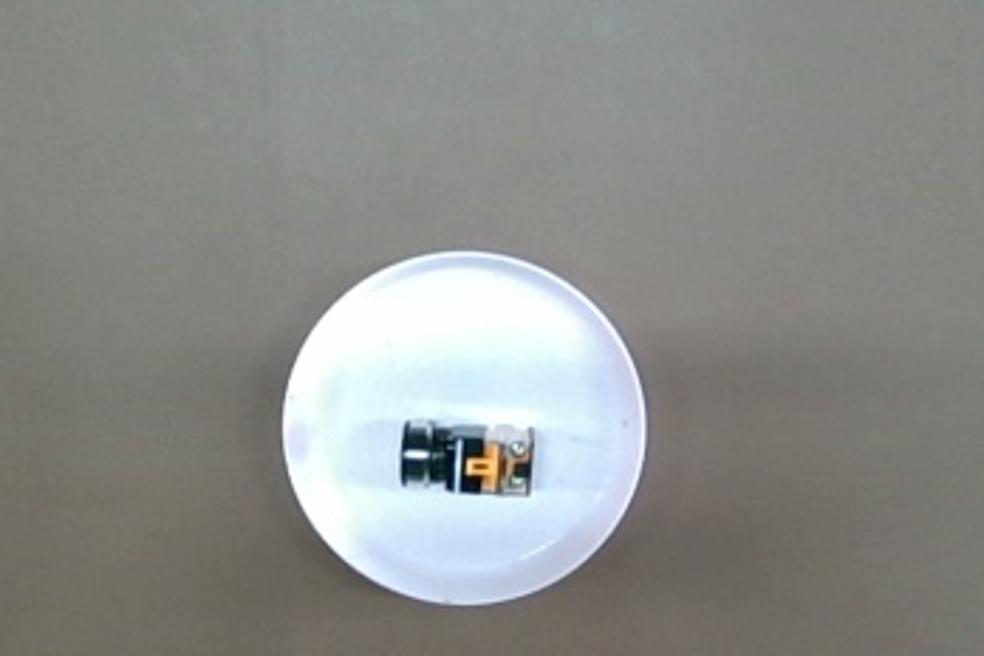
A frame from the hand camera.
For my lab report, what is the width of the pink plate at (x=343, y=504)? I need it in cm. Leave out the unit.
18.6
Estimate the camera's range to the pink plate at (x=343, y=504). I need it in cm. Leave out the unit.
58.4
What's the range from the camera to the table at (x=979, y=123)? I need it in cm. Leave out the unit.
53.5
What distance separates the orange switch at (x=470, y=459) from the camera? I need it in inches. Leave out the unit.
21.5
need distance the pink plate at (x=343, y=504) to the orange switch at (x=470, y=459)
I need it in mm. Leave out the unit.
81
